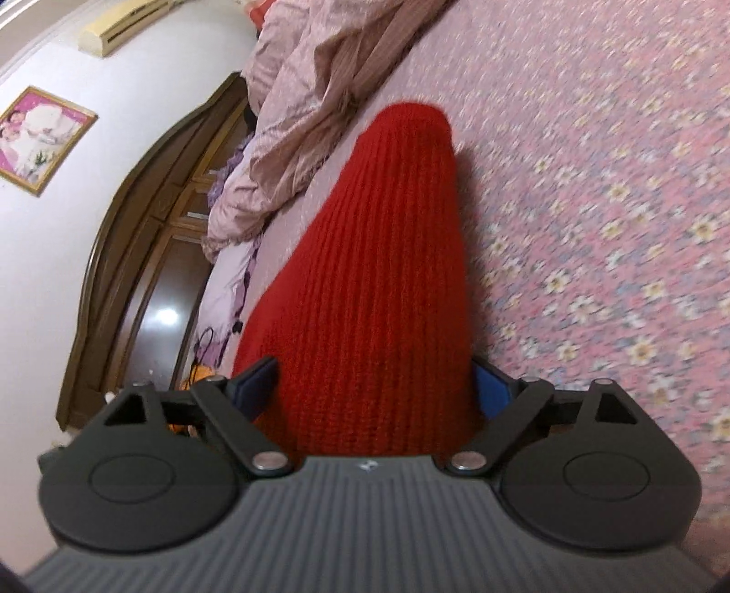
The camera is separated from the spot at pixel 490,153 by 20 centimetres.
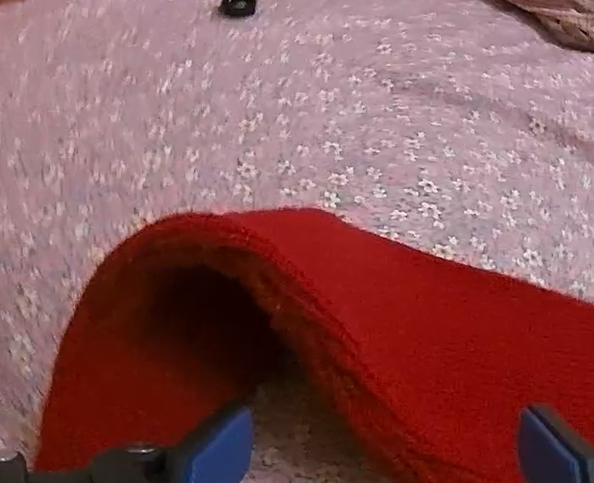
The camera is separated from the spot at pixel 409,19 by 54 centimetres.
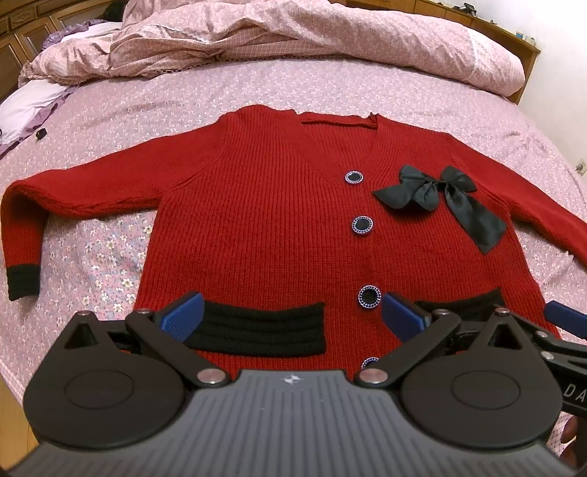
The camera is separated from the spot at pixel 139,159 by 31 centimetres.
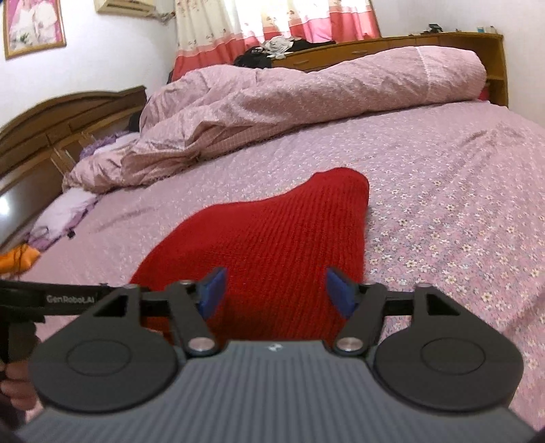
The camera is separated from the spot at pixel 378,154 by 46 centimetres.
